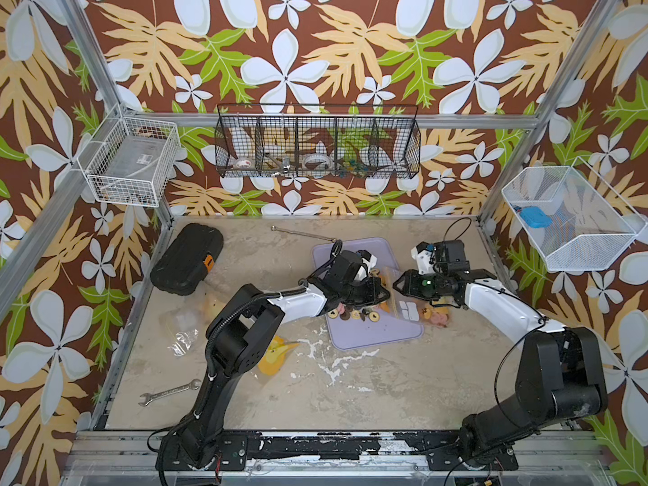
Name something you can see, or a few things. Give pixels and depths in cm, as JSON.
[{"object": "ziploc bag with yellow cookies", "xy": [177, 323], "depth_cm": 92.6}, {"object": "black wire basket", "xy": [364, 141], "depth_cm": 98.8}, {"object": "black hard case", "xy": [191, 255], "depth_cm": 103.8}, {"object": "black base mounting rail", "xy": [442, 450], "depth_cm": 74.2}, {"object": "white mesh basket", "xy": [591, 226], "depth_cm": 78.6}, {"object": "blue object in basket", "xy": [534, 216], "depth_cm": 86.5}]
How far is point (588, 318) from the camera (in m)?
0.791
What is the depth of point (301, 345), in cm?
92.0
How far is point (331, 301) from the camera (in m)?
0.743
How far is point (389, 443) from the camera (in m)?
0.772
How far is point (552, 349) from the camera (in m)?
0.456
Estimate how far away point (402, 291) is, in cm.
84.3
